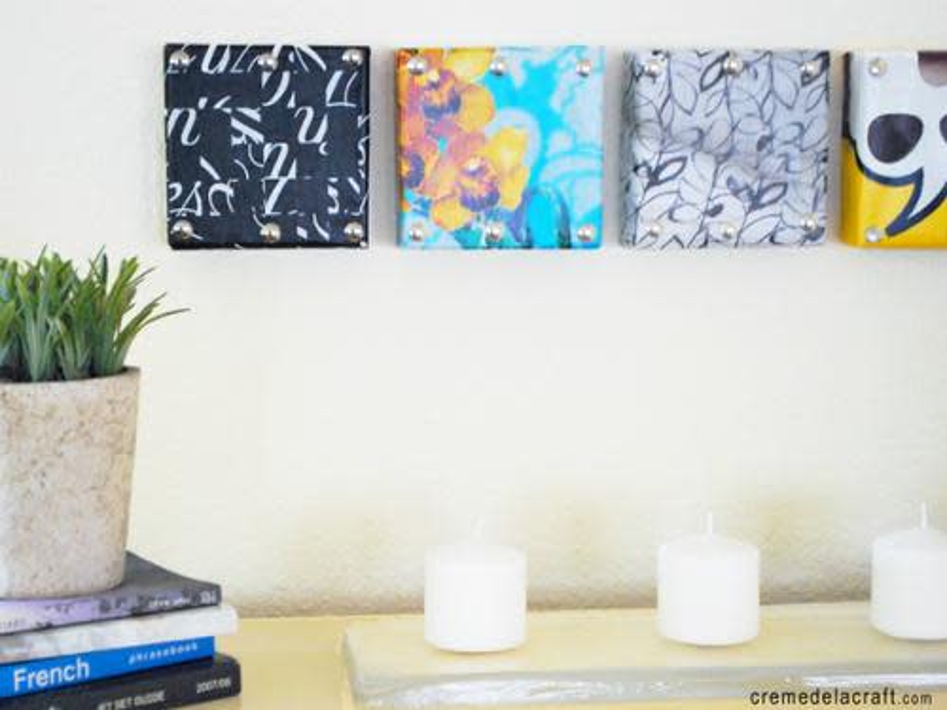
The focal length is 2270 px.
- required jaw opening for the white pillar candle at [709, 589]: 0.047 metres
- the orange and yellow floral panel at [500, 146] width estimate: 0.098 metres
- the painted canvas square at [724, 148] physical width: 0.104 metres
